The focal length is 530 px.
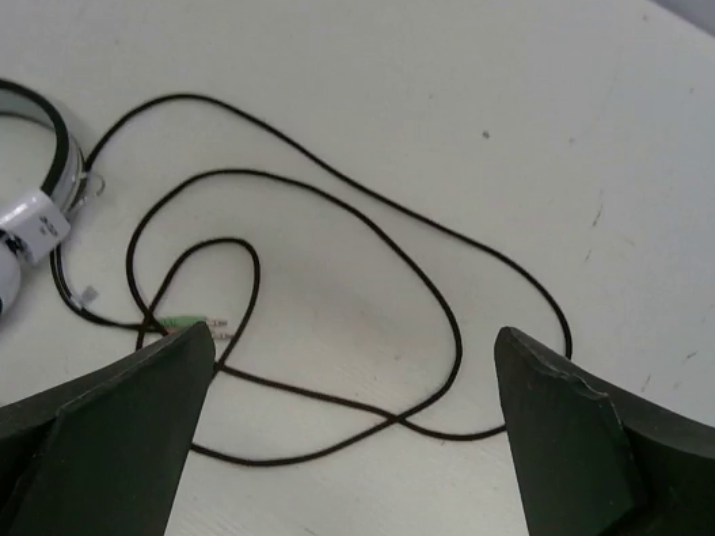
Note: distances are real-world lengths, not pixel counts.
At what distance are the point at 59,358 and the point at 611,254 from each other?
40.8cm

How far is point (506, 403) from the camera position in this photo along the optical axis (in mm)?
138

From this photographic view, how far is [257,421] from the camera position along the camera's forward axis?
35.7cm

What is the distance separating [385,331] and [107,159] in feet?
0.805

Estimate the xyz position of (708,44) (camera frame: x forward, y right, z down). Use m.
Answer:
(0.470, 0.318, -0.203)

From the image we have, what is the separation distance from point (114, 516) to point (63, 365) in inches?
12.10

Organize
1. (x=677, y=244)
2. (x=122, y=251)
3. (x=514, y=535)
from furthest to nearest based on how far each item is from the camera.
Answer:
(x=677, y=244) → (x=122, y=251) → (x=514, y=535)

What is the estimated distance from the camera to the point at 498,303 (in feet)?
1.278

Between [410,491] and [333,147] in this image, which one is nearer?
[410,491]

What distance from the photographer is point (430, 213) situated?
407 millimetres

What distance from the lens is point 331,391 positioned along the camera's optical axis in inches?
14.38

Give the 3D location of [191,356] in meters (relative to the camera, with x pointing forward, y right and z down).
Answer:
(0.138, -0.043, 0.023)

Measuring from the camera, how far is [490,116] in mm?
435

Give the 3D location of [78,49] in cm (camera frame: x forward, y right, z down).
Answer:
(43.1, -22.3, -17.4)

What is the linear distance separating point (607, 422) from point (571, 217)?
0.361 metres

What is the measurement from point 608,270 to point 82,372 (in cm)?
38.8

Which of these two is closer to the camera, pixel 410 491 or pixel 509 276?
pixel 410 491

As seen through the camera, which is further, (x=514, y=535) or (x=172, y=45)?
(x=172, y=45)

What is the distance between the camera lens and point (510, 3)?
469 mm

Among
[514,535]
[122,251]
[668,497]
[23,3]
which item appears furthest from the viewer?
[23,3]

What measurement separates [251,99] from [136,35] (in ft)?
0.362

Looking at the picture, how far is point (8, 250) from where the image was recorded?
33.4cm

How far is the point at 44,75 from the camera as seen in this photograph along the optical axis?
1.386ft
